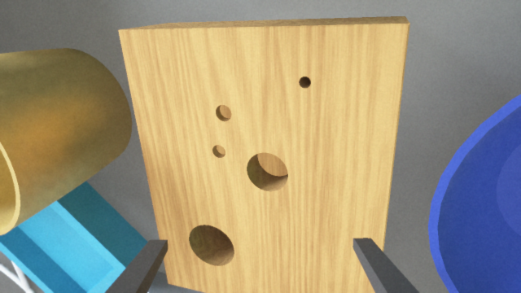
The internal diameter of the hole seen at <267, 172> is 1.7 cm.
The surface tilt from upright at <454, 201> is 34°.
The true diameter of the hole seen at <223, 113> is 0.7 cm.
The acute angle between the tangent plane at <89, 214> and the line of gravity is 0°.
